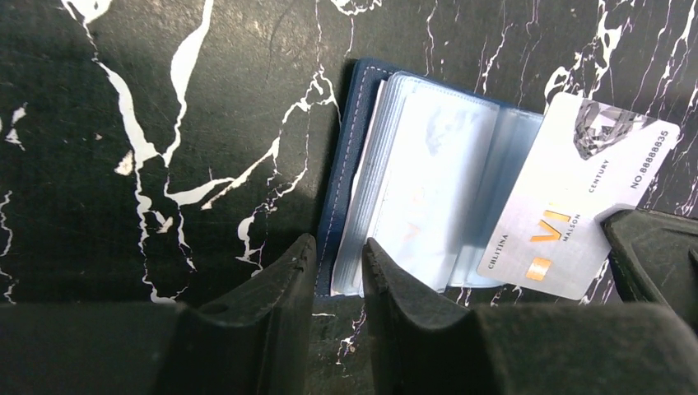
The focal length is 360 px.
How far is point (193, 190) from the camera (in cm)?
12.1
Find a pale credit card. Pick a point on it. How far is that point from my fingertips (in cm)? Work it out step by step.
Where the fingertips would meet: pixel (336, 243), depth ≈ 14.9 cm
Pale credit card: pixel (602, 147), depth ≈ 14.3 cm
Forward = object depth - fingertip depth = 14.3 - 14.9 = -0.6 cm
Right of the fingertips ≈ 10.8 cm
Down from the fingertips ≈ -3.9 cm
Straight-line distance = √(forward² + right² + down²) = √((-0.6)² + 10.8² + (-3.9)²) = 11.5 cm
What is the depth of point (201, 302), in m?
0.14
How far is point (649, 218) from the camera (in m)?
0.15
